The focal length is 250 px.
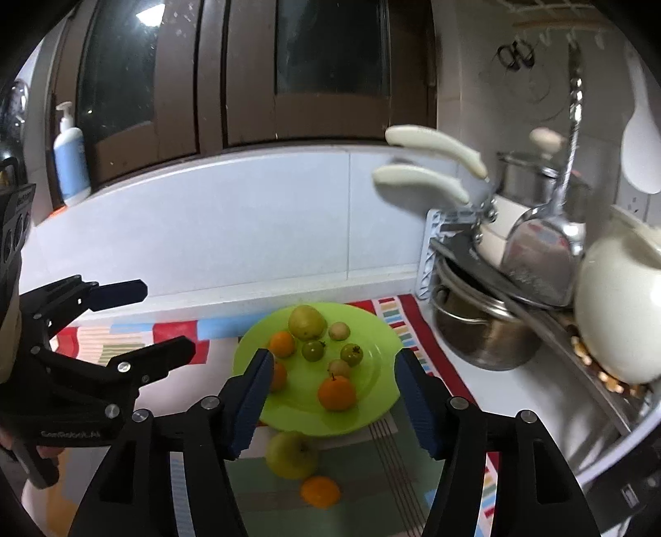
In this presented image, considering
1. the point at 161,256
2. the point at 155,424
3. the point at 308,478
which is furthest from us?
the point at 161,256

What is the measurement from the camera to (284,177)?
0.311 m

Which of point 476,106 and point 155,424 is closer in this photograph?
point 155,424

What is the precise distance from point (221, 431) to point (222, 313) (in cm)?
33.8

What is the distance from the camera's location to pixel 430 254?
0.380 metres

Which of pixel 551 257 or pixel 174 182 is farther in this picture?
pixel 174 182

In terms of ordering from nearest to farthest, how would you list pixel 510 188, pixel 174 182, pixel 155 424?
1. pixel 155 424
2. pixel 510 188
3. pixel 174 182

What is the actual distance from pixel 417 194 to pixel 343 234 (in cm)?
13.3

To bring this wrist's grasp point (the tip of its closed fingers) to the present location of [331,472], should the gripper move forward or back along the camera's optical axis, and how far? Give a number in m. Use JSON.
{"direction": "forward", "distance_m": 0.069}

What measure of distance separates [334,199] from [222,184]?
156mm

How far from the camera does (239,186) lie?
0.302 m

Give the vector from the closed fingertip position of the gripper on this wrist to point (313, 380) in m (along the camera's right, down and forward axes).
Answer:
(-0.026, 0.082, 0.167)

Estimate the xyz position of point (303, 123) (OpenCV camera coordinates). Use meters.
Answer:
(-0.047, -0.244, 0.331)

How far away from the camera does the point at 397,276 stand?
426 millimetres

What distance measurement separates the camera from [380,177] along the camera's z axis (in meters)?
0.308

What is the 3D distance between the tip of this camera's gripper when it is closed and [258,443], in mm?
182

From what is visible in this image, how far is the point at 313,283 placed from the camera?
404mm

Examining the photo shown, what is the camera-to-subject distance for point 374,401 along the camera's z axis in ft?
0.846

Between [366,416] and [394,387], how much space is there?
49 millimetres

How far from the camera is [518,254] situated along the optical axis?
0.720ft

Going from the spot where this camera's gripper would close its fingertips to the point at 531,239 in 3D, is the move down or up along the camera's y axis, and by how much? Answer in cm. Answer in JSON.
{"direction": "up", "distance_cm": 8.2}

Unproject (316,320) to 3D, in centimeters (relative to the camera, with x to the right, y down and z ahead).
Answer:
(-2.4, 4.9, 33.6)

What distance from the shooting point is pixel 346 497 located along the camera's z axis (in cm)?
17.5

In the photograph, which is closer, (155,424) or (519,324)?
(155,424)

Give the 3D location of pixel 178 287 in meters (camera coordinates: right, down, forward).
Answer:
(-0.248, 0.007, 0.351)

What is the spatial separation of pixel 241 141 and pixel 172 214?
14.8 centimetres

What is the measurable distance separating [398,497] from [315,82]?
536 millimetres
